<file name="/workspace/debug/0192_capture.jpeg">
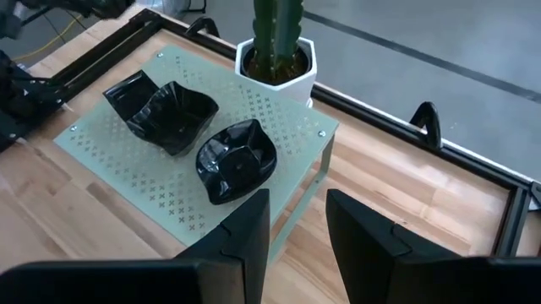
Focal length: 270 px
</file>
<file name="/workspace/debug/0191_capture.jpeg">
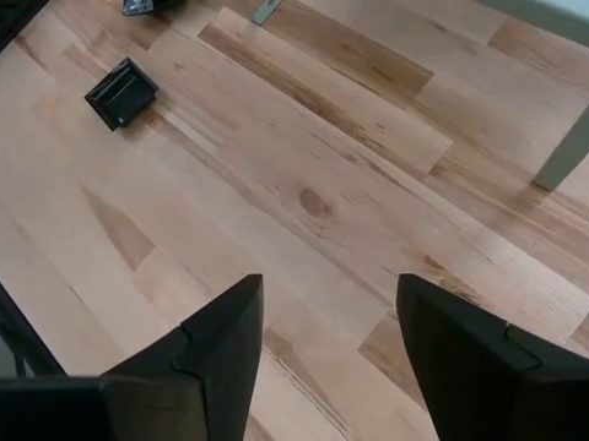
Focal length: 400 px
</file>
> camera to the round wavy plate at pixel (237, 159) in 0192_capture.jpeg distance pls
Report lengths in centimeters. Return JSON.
{"result_cm": 31.1}
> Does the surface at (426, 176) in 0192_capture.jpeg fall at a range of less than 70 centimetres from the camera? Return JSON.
{"result": true}
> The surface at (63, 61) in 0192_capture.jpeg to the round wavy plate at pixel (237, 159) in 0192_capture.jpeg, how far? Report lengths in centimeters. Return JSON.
{"result_cm": 65.0}
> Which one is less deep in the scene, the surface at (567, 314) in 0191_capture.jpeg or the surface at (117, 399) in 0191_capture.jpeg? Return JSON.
{"result": "surface at (117, 399) in 0191_capture.jpeg"}
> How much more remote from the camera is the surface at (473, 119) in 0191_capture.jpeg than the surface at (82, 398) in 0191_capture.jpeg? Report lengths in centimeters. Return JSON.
{"result_cm": 28.3}
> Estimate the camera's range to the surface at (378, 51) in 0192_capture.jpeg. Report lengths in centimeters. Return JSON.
{"result_cm": 183.9}
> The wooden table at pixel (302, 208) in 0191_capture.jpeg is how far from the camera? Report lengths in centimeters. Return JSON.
{"result_cm": 33.2}
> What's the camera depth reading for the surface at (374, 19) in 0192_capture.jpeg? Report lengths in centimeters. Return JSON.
{"result_cm": 201.1}
